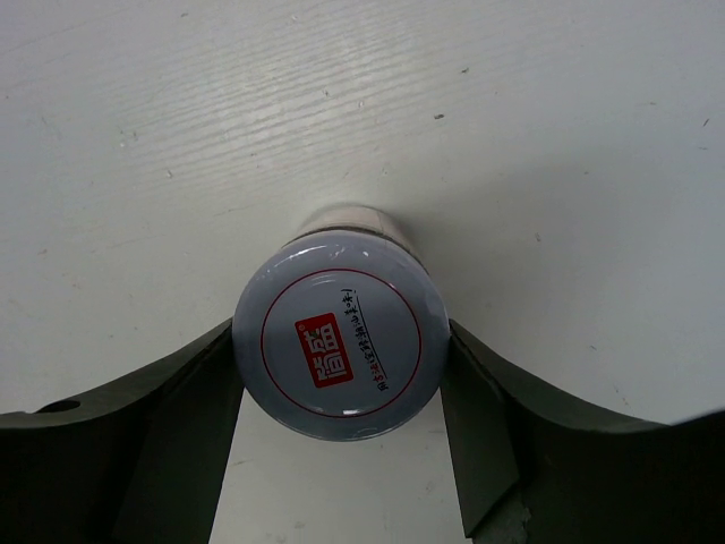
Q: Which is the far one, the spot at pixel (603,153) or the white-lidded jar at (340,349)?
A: Comparing the spot at pixel (603,153) with the white-lidded jar at (340,349), the object at greater depth is the spot at pixel (603,153).
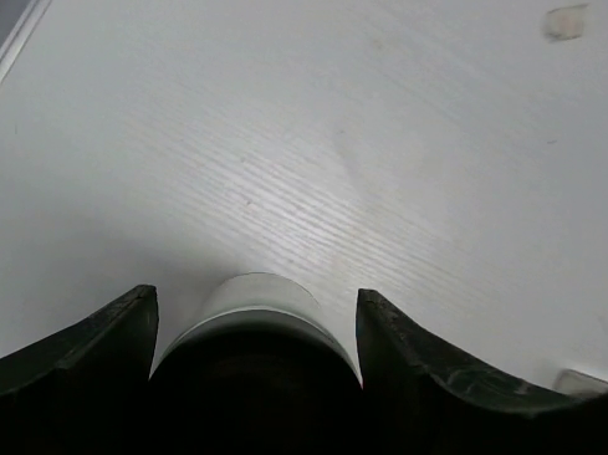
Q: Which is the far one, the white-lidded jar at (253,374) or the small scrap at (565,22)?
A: Comparing the white-lidded jar at (253,374) with the small scrap at (565,22), the object at greater depth is the small scrap.
